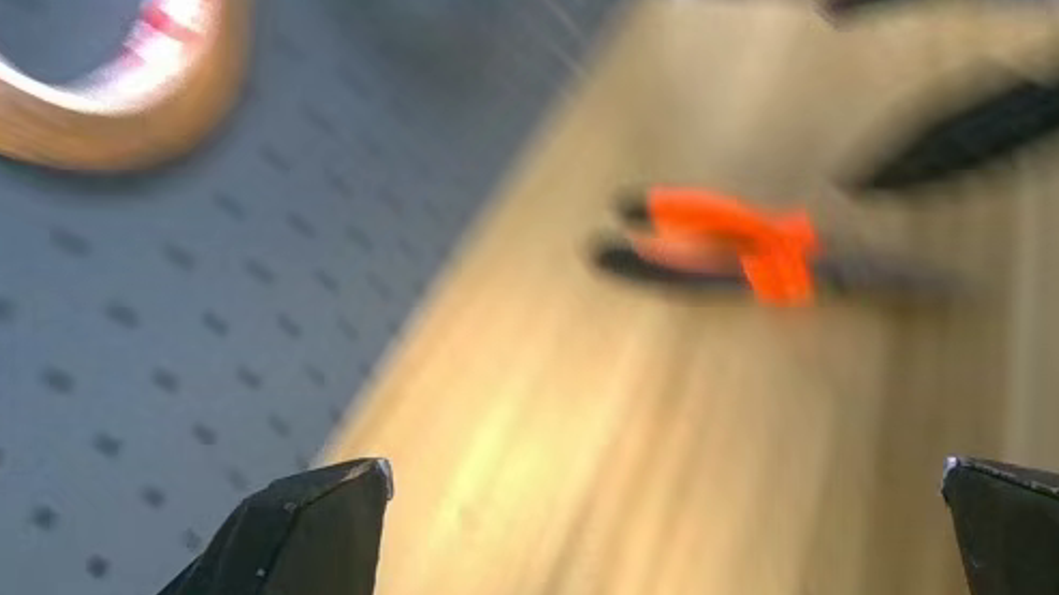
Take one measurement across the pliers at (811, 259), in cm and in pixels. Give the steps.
True span: about 14.0 cm
Edge pixels: (623, 226), (962, 286)
Span in the image = sqrt((962 - 623)^2 + (286 - 226)^2) = 344 px
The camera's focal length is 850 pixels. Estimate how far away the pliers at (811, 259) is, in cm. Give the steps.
Distance from the camera = focal length * true span / span in the image = 850 * 14.0 / 344 = 34.6 cm
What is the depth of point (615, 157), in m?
0.40
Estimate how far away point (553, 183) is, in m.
0.39
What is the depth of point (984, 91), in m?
0.21
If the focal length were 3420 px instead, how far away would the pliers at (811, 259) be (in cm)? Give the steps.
Distance from the camera = focal length * true span / span in the image = 3420 * 14.0 / 344 = 139.2 cm
